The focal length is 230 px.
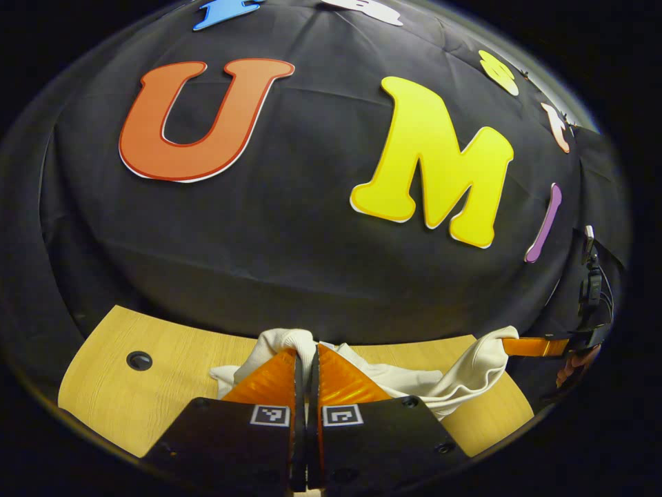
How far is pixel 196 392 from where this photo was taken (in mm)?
222

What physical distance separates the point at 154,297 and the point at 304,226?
0.341 metres

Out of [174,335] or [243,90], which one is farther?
[174,335]

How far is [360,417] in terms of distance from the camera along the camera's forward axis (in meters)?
0.054

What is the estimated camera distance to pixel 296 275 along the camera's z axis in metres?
0.354

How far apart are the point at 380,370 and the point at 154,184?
23.21 inches

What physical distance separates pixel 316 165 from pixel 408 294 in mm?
317

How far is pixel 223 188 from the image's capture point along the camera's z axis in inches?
11.30

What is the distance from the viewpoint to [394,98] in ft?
0.856

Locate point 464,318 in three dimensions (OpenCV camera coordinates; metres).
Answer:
(0.373, 0.213, 0.502)

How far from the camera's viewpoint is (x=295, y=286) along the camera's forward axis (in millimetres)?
360

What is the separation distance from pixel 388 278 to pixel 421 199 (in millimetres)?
166

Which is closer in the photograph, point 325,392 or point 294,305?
point 325,392

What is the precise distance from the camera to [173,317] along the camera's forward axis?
0.354 metres

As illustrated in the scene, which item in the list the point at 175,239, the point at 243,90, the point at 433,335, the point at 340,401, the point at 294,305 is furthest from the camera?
the point at 433,335

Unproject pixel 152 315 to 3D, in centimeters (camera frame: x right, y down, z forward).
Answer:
(-38.7, 16.5, 34.4)

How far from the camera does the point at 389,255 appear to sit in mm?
365
